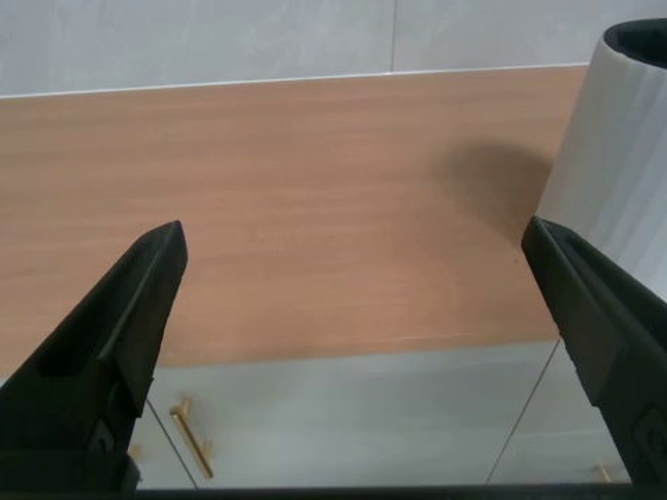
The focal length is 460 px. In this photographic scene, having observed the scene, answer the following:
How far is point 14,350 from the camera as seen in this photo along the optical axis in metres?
0.376

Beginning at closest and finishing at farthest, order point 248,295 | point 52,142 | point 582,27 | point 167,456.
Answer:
point 248,295, point 167,456, point 52,142, point 582,27

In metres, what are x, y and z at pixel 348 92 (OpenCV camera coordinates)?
(0.026, -0.278, 0.797)

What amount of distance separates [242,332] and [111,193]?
0.298 meters

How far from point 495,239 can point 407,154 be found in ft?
0.652

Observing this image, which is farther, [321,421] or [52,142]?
[52,142]

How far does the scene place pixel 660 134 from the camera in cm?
32.3

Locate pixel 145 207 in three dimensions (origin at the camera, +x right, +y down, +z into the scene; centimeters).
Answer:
(-22.4, -5.1, 53.3)

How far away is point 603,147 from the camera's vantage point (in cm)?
36.0

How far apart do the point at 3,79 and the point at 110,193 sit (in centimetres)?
44.7

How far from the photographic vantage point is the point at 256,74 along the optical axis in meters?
0.826

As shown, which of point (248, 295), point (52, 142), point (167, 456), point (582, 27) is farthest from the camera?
point (582, 27)

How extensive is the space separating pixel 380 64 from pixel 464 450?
0.662 m

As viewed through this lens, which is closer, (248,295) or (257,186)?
(248,295)

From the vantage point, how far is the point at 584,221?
0.394 m

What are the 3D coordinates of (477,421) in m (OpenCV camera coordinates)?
(0.171, 0.203, 0.534)

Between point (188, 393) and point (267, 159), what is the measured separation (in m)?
0.330

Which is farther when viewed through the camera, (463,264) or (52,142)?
(52,142)

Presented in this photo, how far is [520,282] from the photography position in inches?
16.95

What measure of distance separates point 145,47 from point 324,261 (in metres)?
0.576

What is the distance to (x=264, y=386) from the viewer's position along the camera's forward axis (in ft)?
1.403

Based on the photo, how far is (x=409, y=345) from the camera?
0.385 m

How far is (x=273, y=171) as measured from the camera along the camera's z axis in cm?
59.1
